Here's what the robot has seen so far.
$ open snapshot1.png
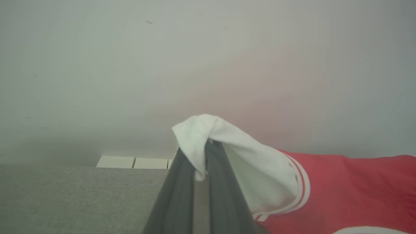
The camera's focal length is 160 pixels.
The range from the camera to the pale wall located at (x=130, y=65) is 29 cm.
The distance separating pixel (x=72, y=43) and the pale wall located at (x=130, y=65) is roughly 10 cm.
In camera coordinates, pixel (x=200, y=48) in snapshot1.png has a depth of 27 cm.
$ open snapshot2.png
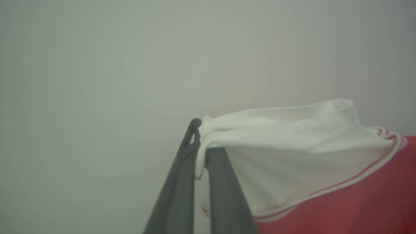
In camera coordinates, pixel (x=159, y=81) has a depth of 29 cm.
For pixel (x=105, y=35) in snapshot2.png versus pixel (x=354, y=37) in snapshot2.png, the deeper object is pixel (x=354, y=37) in snapshot2.png.
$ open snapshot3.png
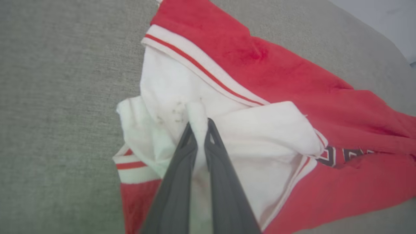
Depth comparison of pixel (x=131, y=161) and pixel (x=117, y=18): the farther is pixel (x=117, y=18).
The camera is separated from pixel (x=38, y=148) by 9 cm.
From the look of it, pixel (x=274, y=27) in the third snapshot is 20 cm from the camera.
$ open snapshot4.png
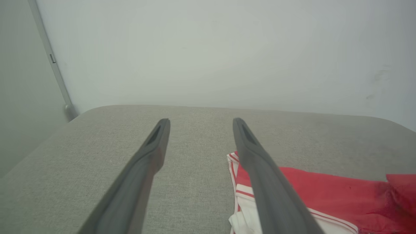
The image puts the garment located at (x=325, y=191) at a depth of 26 cm.
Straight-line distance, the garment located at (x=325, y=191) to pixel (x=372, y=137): 30 cm.
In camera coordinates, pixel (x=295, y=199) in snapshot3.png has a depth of 13 cm.
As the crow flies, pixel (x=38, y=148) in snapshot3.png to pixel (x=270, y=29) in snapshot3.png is 24 cm.
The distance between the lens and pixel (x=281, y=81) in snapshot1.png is 31 cm.
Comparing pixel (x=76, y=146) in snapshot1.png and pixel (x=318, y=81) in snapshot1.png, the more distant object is pixel (x=76, y=146) in snapshot1.png.
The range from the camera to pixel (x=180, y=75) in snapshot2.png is 31 cm.
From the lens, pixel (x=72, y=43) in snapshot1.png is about 27 cm away.
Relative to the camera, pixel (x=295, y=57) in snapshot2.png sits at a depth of 33 cm.
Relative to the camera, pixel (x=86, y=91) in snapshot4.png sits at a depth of 72 cm.
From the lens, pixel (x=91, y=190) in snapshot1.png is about 20 cm away.
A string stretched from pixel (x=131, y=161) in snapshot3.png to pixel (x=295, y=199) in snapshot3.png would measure 13 cm.
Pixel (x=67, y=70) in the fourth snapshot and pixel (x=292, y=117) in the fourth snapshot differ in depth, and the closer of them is pixel (x=292, y=117) in the fourth snapshot.
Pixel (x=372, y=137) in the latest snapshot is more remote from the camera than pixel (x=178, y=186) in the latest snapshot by 15 cm.
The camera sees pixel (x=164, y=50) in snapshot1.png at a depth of 28 cm.
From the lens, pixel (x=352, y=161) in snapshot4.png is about 33 cm away.
